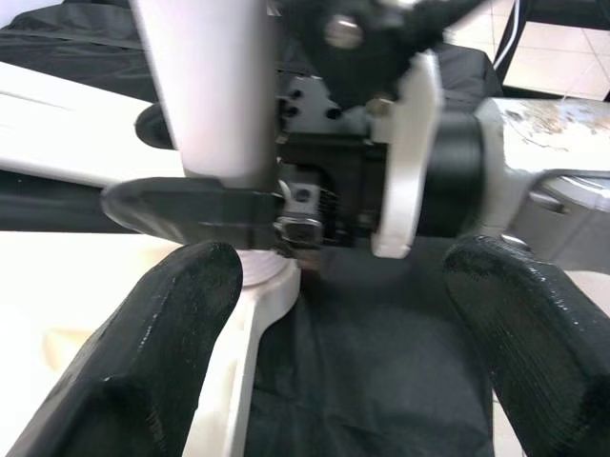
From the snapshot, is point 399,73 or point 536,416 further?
point 399,73

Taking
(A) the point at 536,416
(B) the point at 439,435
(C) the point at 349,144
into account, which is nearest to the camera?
(A) the point at 536,416

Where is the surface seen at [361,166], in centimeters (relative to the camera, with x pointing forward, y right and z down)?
(12.7, 1.7, -2.1)

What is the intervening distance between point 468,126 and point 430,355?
129 millimetres

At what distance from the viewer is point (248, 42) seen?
0.354ft

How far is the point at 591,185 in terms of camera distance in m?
0.112

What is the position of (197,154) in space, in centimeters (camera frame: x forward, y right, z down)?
(13.3, -3.9, -2.6)

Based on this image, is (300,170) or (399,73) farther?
(300,170)

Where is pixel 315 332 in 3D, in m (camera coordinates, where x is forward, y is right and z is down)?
(0.214, 0.003, 0.058)

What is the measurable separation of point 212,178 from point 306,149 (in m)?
0.036

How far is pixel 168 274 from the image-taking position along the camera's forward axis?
7.1cm

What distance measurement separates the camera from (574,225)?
11.9 cm

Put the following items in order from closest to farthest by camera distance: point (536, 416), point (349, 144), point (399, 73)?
point (536, 416)
point (399, 73)
point (349, 144)

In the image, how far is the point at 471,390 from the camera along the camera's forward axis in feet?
0.639

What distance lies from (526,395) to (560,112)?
0.095 meters

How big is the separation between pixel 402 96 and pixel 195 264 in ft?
0.227

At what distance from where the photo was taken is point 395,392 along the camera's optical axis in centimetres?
19.3

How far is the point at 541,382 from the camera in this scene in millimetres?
65

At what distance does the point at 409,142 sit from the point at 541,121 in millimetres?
46

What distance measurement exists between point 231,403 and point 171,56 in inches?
5.16

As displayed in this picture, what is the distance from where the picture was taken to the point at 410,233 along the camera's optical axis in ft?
0.423

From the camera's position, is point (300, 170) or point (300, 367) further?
point (300, 367)

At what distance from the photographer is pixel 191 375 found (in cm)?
7.3
